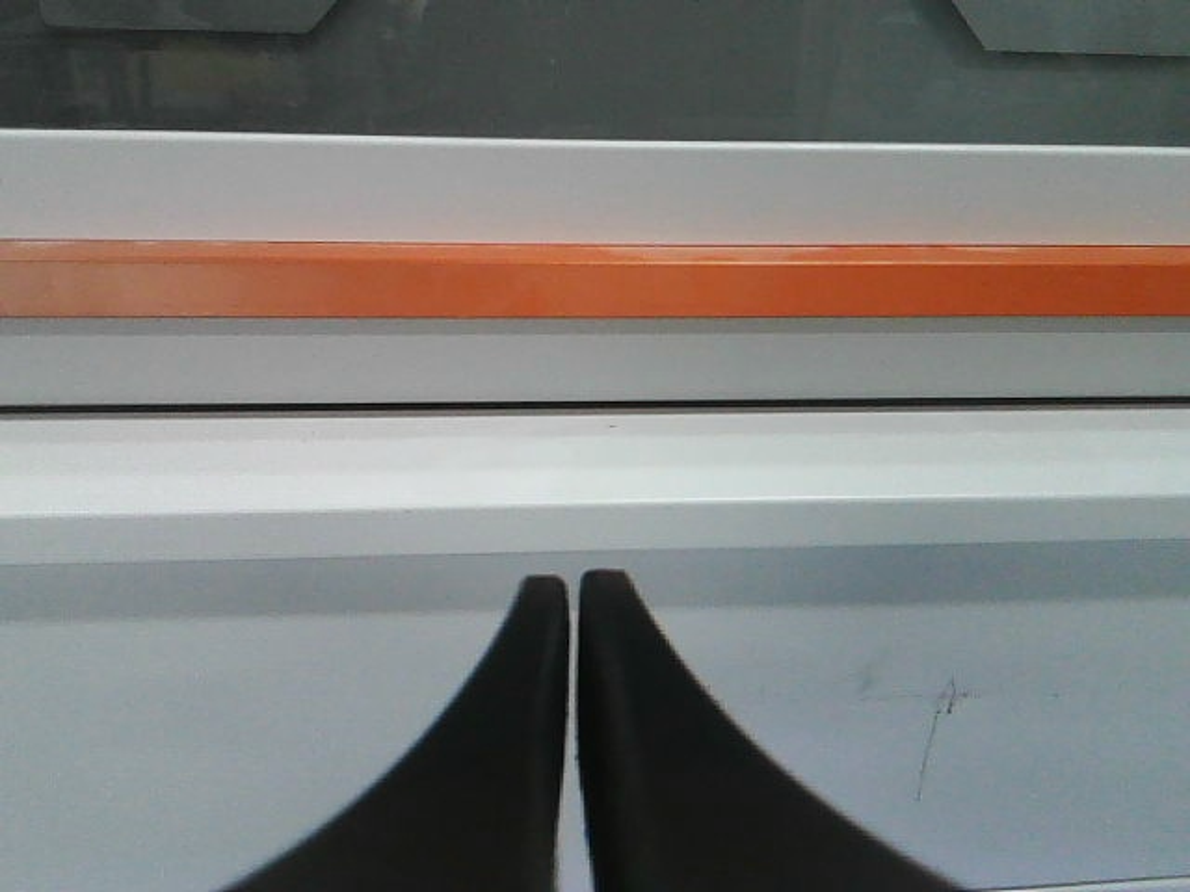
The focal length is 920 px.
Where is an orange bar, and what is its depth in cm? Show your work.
Pixel: (595, 281)
Edges: (594, 317), (595, 246)
Apparent span = √((595 − 594)² + (317 − 246)²) = 71 px
Real span ≈ 2.6 cm
Depth = focal length × real span ÷ apparent span = 920 × 2.6 ÷ 71 = 33.7 cm
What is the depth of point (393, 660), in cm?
33.5
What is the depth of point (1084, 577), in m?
0.352
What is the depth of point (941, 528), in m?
0.325
